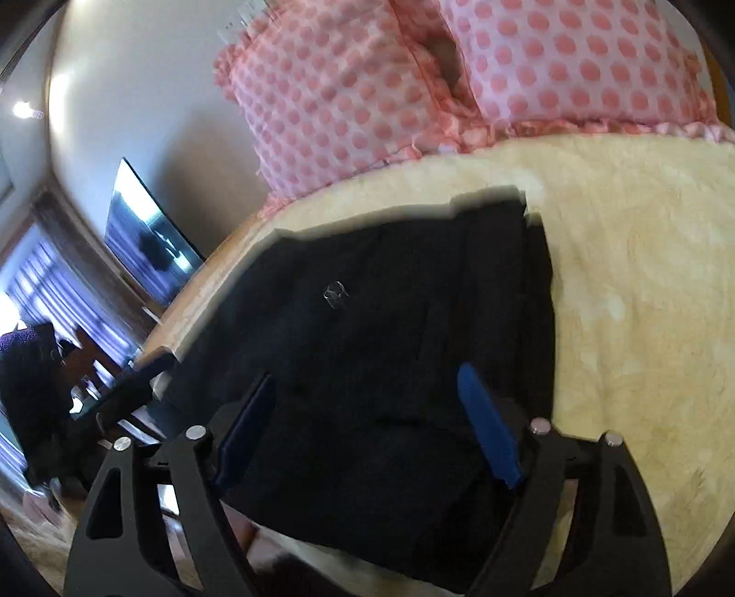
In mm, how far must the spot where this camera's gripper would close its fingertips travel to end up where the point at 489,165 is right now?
283

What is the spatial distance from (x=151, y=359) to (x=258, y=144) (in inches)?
20.99

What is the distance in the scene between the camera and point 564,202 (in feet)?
0.58

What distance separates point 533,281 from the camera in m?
0.14

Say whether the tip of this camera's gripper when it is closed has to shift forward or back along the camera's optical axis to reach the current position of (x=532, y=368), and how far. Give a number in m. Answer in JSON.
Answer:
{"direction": "back", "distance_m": 0.019}

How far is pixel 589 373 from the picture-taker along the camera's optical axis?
0.310 ft

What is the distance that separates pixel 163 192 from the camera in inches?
36.51

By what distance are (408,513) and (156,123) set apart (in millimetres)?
1219

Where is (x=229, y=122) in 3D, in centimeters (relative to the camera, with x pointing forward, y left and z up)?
(63.2, 38.9, 50.2)

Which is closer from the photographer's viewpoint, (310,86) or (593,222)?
(593,222)

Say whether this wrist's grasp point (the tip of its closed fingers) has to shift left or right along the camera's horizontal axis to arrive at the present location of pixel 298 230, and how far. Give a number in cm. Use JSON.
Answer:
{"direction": "left", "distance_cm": 10.2}

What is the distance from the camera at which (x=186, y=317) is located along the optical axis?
0.43m

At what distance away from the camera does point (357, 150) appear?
0.43 metres

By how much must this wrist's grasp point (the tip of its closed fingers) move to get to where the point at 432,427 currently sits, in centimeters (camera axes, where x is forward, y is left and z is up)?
(-1.1, -2.9, -2.3)

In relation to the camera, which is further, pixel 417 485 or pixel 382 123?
pixel 382 123

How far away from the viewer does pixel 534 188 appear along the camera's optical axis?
0.21 meters

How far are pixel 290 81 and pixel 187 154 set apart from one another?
24.00 inches

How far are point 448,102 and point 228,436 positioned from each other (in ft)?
1.57

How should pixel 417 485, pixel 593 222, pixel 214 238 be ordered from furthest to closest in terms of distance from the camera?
pixel 214 238 → pixel 593 222 → pixel 417 485

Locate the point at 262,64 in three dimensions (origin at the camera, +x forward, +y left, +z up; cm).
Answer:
(40.4, 20.9, 47.4)

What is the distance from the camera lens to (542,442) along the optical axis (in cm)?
6.1

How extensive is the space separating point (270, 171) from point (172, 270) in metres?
0.90

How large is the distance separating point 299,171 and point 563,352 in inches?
21.08

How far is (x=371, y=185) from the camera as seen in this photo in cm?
40.7

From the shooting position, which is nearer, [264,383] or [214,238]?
[264,383]

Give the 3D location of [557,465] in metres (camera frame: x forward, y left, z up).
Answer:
(0.051, -0.049, -0.043)

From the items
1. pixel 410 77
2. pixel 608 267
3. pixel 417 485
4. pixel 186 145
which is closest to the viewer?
pixel 417 485
